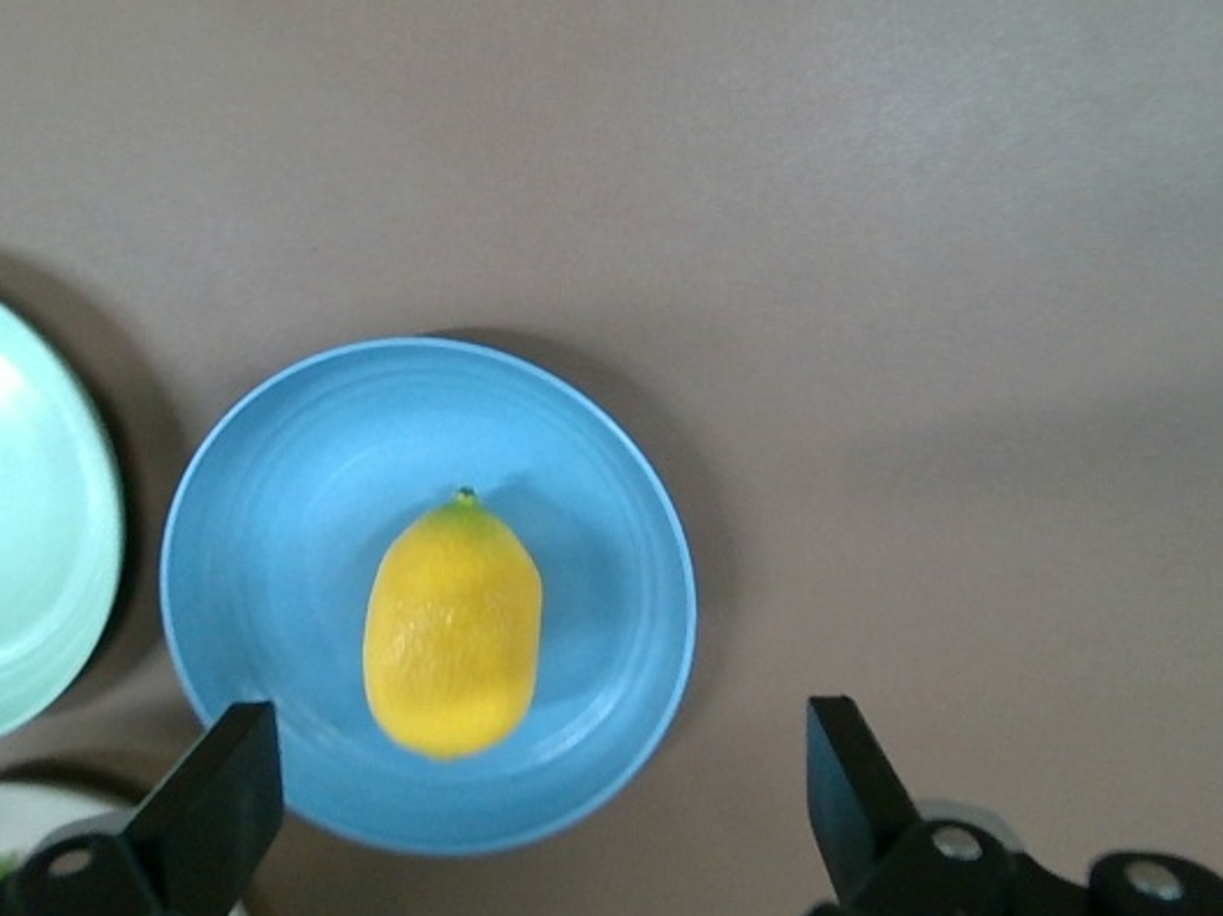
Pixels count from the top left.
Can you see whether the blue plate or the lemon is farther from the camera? The more distant is the blue plate.
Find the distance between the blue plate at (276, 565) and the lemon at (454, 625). 94 mm
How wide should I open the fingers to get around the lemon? Roughly 58 mm.
